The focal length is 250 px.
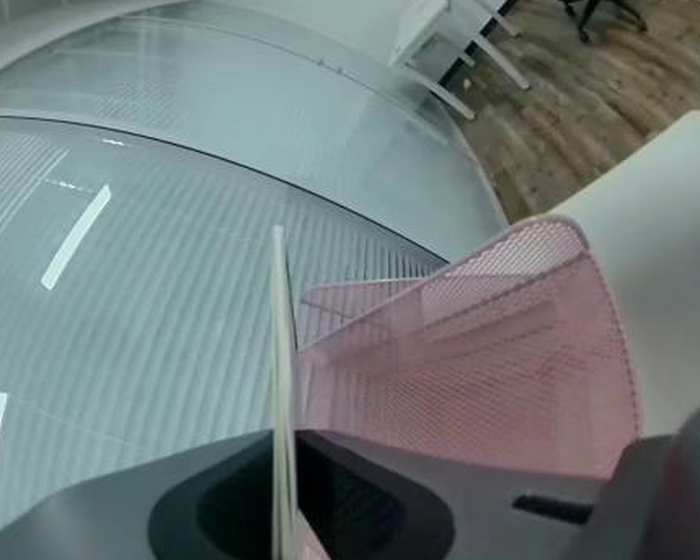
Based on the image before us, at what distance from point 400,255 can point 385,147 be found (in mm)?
512

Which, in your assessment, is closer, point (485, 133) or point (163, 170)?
point (163, 170)

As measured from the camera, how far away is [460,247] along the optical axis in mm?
834

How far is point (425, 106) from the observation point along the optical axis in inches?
66.93

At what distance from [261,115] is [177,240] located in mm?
497

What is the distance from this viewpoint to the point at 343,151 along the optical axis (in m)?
0.725

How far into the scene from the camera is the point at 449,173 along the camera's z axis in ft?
3.778

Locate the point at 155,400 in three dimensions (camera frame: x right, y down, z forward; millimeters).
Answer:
(-240, 150, 223)

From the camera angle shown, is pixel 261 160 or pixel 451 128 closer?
pixel 261 160

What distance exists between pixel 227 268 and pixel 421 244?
0.483m

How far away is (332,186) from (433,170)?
648mm

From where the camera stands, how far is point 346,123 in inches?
33.39

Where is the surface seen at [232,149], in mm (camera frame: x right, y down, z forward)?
(-250, -306, 493)

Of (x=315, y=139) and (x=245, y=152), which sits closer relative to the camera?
(x=245, y=152)

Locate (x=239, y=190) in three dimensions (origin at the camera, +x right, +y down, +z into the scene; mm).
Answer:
(-214, -187, 453)

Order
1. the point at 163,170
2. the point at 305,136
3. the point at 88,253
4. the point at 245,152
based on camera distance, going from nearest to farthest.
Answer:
the point at 88,253 → the point at 163,170 → the point at 245,152 → the point at 305,136

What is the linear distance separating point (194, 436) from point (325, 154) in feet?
2.342

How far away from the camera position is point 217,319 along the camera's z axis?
321 millimetres

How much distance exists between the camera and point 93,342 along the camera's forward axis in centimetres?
20.5

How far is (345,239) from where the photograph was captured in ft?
1.810

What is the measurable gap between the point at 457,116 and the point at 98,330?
100.78 inches

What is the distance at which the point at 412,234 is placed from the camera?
0.653 meters

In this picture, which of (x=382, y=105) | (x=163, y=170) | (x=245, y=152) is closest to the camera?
(x=163, y=170)
